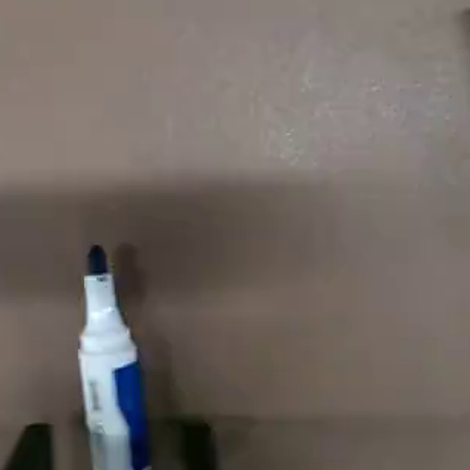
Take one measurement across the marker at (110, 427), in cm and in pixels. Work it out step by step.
Actual size: about 1.5 cm
Opposite edges: (87, 430), (146, 423)
Size in pixels = sqrt((146 - 87)^2 + (430 - 423)^2) = 59 px
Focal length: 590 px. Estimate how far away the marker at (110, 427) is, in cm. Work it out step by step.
Distance from the camera = focal length * actual size / size in pixels = 590 * 1.5 / 59 = 15.0 cm
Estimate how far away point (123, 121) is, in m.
0.152
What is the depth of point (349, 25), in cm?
14.2
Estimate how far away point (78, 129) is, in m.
0.154
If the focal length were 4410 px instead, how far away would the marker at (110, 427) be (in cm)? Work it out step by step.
Distance from the camera = focal length * actual size / size in pixels = 4410 * 1.5 / 59 = 112.1 cm
